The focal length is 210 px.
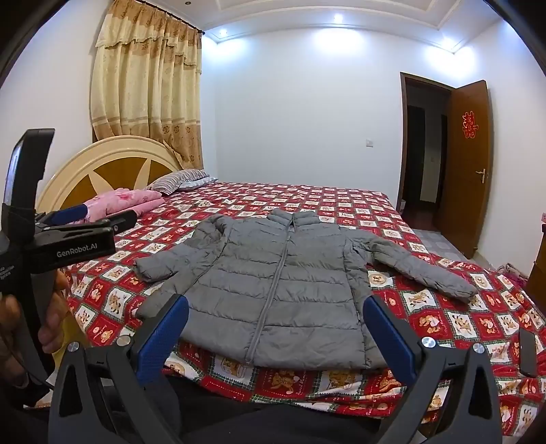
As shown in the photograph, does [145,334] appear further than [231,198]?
No

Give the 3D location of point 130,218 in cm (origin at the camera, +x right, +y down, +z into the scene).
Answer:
(-13.2, -1.5, 15.9)

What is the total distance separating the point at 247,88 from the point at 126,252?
2640mm

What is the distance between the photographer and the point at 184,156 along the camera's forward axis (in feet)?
6.600

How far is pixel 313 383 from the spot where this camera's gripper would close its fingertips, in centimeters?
28.3

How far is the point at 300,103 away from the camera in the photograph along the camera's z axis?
2249mm

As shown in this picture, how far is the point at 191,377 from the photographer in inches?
11.88

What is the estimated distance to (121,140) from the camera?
1.227m

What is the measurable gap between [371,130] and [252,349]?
8.638ft

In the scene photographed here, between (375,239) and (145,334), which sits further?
(375,239)

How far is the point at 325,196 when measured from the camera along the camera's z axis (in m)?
1.388

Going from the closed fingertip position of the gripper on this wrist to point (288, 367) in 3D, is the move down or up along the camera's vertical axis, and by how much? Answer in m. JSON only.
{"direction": "down", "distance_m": 0.178}

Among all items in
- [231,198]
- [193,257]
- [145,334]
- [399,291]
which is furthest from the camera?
[231,198]

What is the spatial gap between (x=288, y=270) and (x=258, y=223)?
30.9 cm

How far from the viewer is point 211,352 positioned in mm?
343

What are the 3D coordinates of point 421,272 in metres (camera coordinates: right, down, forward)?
(0.393, 0.100, 0.459)

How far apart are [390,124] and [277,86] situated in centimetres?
150.4

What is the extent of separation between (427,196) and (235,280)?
453.4 cm

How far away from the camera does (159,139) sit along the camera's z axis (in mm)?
1654

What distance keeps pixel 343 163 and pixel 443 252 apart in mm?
1650

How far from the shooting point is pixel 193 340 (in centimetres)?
32.8

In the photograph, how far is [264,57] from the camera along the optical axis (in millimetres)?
2060

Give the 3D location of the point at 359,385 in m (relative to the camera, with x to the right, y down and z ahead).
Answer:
(0.137, 0.245, 0.258)

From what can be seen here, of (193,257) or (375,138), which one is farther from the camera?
(375,138)

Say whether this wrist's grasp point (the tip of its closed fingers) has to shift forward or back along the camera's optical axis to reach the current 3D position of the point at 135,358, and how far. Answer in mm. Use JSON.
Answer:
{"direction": "back", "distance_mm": 64}

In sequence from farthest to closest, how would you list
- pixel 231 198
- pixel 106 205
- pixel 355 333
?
pixel 231 198 → pixel 106 205 → pixel 355 333

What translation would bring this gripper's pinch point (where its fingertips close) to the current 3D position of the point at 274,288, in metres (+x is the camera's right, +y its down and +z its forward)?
(-0.002, 0.084, 0.333)
